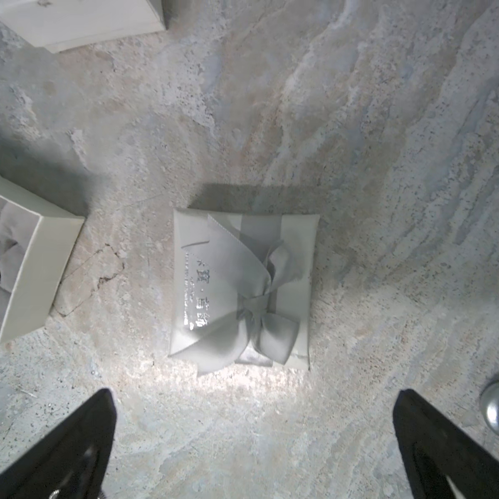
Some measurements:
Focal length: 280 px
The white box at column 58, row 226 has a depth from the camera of sixteen centimetres.
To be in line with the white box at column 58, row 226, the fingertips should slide eleven centimetres to the left.
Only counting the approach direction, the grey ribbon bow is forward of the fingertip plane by five centimetres.
